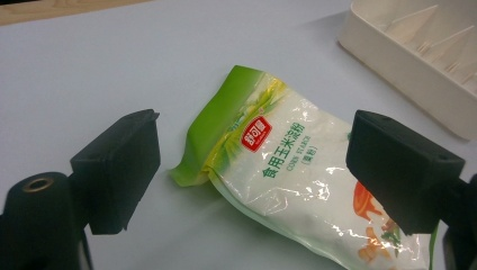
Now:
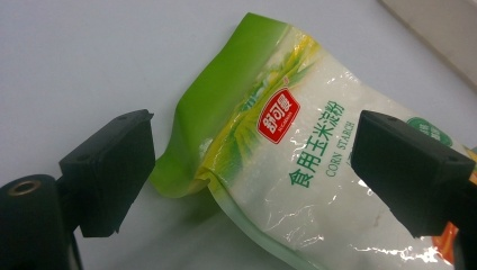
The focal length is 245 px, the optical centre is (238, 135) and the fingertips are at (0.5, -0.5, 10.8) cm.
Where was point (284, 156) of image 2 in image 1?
[259, 160]
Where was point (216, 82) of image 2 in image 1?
[213, 114]
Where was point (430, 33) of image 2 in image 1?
[379, 67]
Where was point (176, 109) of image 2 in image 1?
[187, 134]
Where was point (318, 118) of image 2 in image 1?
[285, 135]
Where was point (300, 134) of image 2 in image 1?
[271, 145]
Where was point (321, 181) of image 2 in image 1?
[283, 174]
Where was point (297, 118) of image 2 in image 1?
[269, 135]
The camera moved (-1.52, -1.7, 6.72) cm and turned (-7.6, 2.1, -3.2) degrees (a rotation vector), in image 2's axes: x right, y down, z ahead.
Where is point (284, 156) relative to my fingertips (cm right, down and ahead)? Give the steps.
Same point in image 1: (259, 160)
Lens distortion: small
Without the rotation = (259, 160) rotated by (7.6, -2.1, 3.2) degrees = (249, 128)
Disparity in x = 249 − 284 = -35 px
Pixels from centre = 249 − 238 = 11 px
Depth = (focal length × move right − pixels from centre × move ahead) ÷ disparity = (245 × (-1.52) − 11 × 6.72) ÷ (-35) = (-372.4 − 73.92) ÷ (-35) = -446.32 ÷ (-35) = 12.8 cm
Right of the camera = (x − centre x) × depth ÷ focal length = (284 − 238) × 12.8 ÷ 245 = 2.4 cm
Down from the camera = (y − centre y) × depth ÷ focal length = (156 − 135) × 12.8 ÷ 245 = 1.1 cm
From the fingertips = (right, down, depth) − fingertips = (2.4, 1.1, 12.8) − (0.5, -0.5, 10.8) = (1.9, 1.6, 2.0) cm
Between the fingers? no
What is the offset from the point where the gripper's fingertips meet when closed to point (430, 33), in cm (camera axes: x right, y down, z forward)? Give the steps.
Same point in image 1: (379, 67)
Lens distortion: small
Without the rotation = (379, 67) rotated by (7.6, -2.1, 3.2) degrees = (378, 40)
Disparity in x = 378 − 430 = -52 px
Pixels from centre = 378 − 238 = 140 px
Depth = (focal length × move right − pixels from centre × move ahead) ÷ disparity = (245 × (-1.52) − 140 × 6.72) ÷ (-52) = (-372.4 − 940.8) ÷ (-52) = -1313.2 ÷ (-52) = 25.3 cm
Right of the camera ≈ 20.0 cm
Down from the camera ≈ -10.6 cm
From the fingertips = (right, down, depth) − fingertips = (20.0, -10.6, 25.3) − (0.5, -0.5, 10.8) = (19.5, -10.1, 14.5) cm
Between the fingers? no
